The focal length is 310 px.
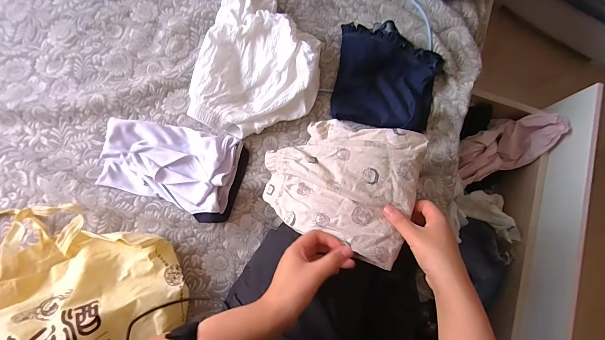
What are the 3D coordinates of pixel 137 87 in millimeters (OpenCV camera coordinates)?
(-314, -158, 598)

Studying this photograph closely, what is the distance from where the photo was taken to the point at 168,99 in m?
0.61

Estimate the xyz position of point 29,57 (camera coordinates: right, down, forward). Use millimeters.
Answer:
(-546, -224, 629)

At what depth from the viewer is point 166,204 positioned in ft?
1.81

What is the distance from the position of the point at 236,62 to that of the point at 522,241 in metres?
0.84

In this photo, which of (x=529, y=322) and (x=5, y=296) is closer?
(x=5, y=296)

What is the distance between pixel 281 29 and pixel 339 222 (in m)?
0.38

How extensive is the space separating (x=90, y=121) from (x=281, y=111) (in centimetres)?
36.4

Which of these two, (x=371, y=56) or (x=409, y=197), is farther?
(x=371, y=56)

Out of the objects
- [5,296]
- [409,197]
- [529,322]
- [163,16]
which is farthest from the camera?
[529,322]

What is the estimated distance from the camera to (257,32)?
0.61 metres

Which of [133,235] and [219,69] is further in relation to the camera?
[219,69]

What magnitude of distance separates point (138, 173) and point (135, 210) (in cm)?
6.7

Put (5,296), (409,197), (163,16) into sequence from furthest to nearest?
(163,16), (5,296), (409,197)

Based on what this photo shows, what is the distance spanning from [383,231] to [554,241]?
59.8cm

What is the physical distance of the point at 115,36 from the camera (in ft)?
2.10

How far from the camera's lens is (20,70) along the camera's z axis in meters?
0.62

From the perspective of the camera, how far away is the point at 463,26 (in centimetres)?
66.5

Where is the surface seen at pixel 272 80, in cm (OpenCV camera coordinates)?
(-5.7, -17.1, 60.1)

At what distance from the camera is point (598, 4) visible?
3.564 ft

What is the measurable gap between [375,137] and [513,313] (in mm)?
665

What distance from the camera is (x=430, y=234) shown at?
38.5 cm

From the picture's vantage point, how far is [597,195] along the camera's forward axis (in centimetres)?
188.1
